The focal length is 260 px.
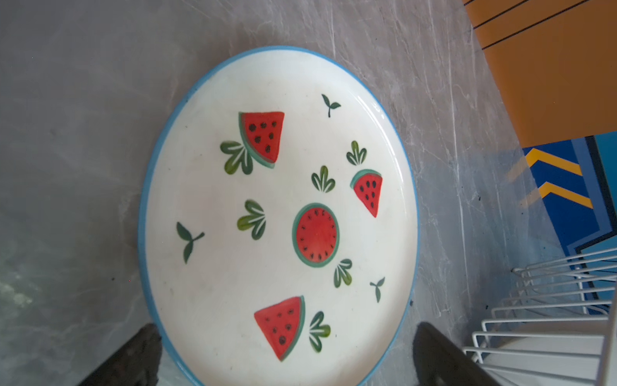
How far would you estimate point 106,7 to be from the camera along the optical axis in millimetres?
119

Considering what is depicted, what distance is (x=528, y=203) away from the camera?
48.3 centimetres

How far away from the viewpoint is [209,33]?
0.492 ft

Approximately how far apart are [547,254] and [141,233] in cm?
66.9

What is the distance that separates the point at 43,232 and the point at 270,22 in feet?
0.557

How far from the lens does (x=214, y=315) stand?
0.132 meters

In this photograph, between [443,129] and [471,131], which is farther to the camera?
[471,131]

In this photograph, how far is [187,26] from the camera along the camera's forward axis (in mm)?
142

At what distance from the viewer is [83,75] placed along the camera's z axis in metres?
0.112

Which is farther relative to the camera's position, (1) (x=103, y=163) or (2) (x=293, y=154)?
(2) (x=293, y=154)

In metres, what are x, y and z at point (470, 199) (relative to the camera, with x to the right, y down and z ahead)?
(0.202, 0.007, 0.344)

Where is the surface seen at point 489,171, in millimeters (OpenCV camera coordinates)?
(255, -29, 391)

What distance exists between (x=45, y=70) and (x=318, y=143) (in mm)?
145

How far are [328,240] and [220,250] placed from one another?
7.6 cm

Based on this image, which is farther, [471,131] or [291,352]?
[471,131]

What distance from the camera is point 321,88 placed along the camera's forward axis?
0.607ft

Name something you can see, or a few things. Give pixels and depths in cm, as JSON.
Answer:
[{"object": "watermelon-printed plate", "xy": [276, 227], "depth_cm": 15.8}]

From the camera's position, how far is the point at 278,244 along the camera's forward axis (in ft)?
0.518
